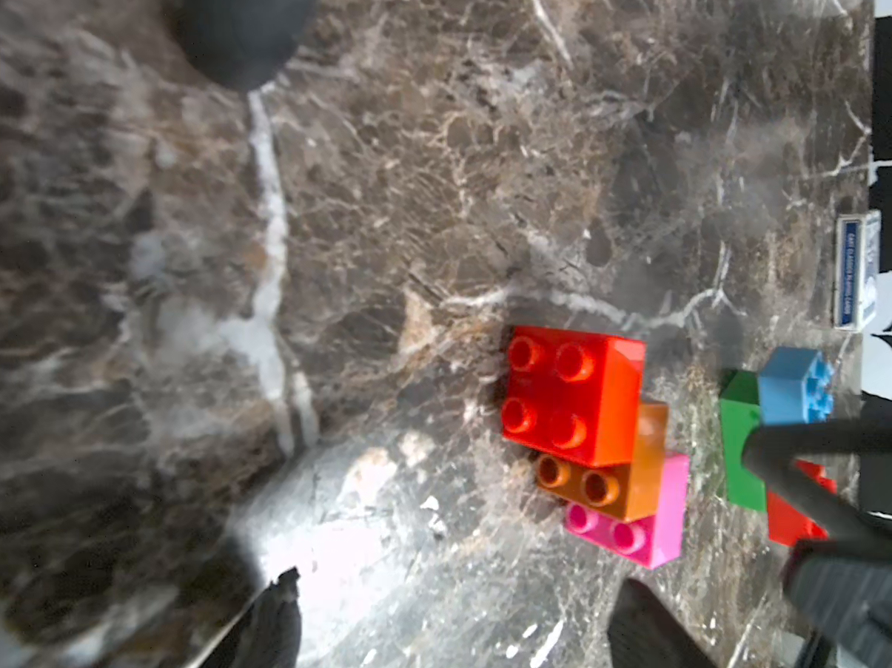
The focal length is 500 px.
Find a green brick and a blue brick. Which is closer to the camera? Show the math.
Green brick: pixel (742, 393), depth ≈ 26.4 cm
Blue brick: pixel (796, 399), depth ≈ 23.6 cm
Compare the depths: 23.6 < 26.4
Closer: blue brick
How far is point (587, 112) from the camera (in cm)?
16.9
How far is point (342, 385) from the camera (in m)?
0.112
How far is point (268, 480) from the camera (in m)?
0.102
